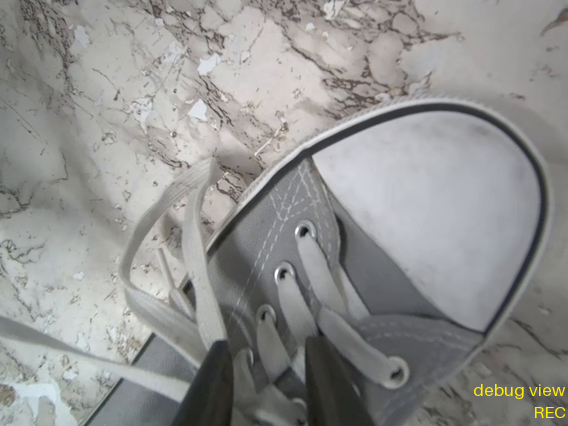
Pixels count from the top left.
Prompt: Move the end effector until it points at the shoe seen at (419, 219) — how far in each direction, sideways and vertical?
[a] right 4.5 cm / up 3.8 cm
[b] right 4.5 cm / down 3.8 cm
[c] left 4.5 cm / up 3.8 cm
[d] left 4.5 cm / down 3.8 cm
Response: [a] right 4.5 cm / up 3.8 cm

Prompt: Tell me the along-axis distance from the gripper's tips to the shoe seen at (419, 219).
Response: 1.5 cm.

